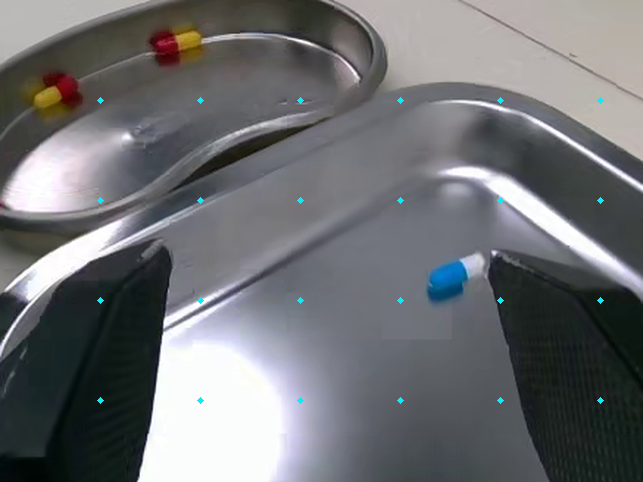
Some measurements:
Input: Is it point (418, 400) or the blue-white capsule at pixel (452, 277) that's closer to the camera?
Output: point (418, 400)
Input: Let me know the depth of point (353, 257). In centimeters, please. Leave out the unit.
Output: 20.1
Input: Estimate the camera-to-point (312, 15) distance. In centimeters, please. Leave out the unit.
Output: 28.2
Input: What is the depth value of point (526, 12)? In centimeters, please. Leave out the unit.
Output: 30.9
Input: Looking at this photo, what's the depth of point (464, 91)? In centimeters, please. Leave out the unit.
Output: 21.6
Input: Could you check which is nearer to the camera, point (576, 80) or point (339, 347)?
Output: point (339, 347)
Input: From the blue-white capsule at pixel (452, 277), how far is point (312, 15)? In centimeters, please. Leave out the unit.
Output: 15.8
